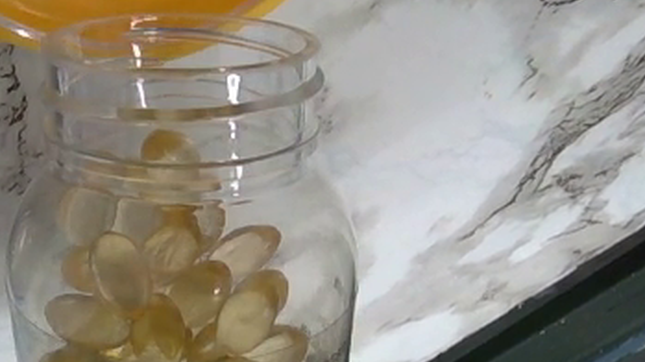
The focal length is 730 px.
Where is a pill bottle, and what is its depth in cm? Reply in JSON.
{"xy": [183, 241], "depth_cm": 8.8}
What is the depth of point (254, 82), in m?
0.09
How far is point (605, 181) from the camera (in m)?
0.22
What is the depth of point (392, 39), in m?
0.15
